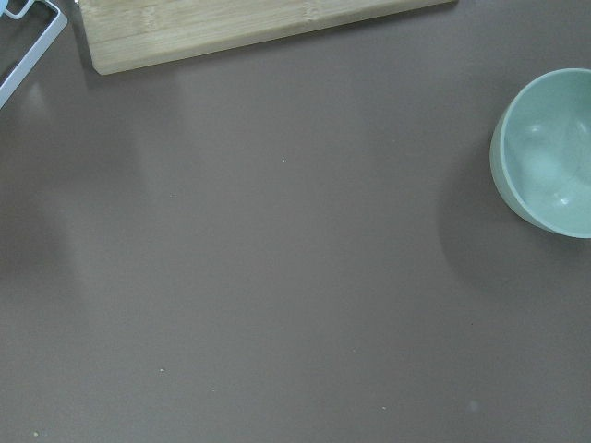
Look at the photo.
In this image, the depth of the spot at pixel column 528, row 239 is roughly 38.0cm.
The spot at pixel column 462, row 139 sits 38.2cm from the camera.
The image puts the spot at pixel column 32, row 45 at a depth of 35.2cm.
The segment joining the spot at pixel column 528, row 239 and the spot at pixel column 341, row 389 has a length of 21.0cm.
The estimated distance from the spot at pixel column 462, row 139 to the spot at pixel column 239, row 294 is 23.7cm.
